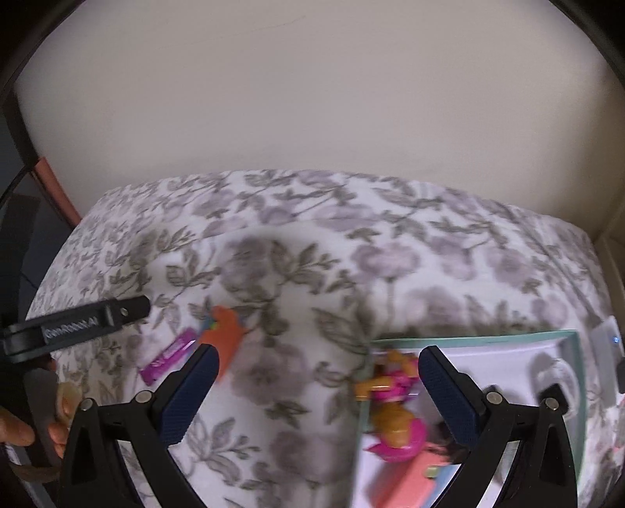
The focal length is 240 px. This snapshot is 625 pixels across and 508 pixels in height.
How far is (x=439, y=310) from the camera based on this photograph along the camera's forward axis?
201 mm

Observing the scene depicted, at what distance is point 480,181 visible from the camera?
0.924 feet

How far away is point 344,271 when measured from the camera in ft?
0.783

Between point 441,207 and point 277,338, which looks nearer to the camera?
point 277,338

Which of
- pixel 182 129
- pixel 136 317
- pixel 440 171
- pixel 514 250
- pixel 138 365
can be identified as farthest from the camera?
pixel 182 129

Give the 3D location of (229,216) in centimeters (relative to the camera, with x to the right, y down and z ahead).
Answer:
(-12.2, -8.3, 31.6)

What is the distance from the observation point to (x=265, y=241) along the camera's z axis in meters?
0.275

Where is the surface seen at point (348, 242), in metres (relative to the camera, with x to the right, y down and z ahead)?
(0.034, -0.036, 0.259)

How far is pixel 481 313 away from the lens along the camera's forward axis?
0.630ft

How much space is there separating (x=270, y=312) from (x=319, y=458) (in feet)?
0.457

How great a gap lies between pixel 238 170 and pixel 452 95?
37.4 cm

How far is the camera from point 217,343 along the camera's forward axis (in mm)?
191

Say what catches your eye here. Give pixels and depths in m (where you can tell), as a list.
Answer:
- teal-rimmed box [576,391]
- plain cream wall [313,98]: 0.270 m

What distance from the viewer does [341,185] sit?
0.320m

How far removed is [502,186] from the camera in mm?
271

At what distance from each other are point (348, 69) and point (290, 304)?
0.990 ft

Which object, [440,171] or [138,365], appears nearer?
[138,365]

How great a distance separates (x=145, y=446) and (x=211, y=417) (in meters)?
0.159
